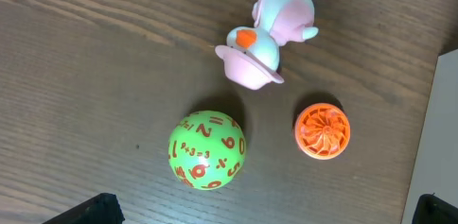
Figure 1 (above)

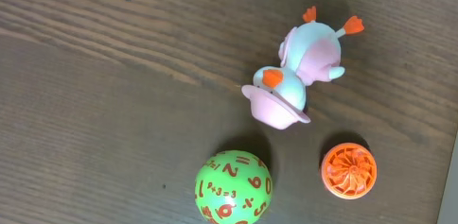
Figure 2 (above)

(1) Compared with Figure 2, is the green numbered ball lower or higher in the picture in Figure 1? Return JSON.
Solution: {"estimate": "higher"}
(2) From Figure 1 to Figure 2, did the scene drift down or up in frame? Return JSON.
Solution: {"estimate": "down"}
